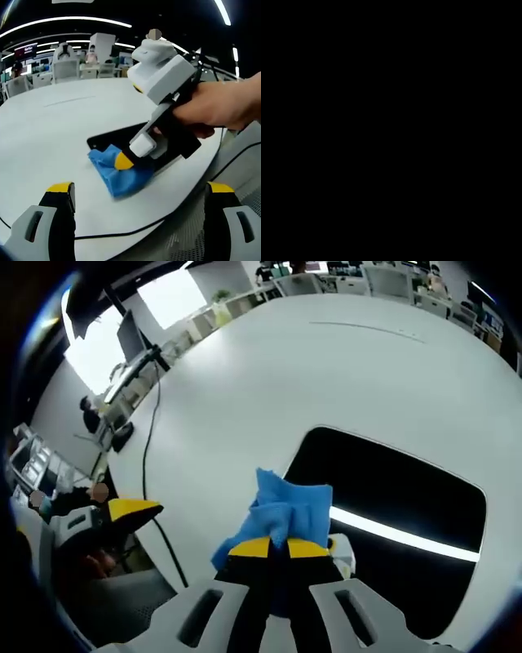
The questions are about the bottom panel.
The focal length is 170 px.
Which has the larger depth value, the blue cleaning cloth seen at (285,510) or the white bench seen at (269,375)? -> The white bench.
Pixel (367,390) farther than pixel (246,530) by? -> 5.8 cm.
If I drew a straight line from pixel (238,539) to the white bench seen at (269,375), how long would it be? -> 23.0 cm.
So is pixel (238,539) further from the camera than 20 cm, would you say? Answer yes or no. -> No.
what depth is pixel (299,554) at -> 8.1 cm.
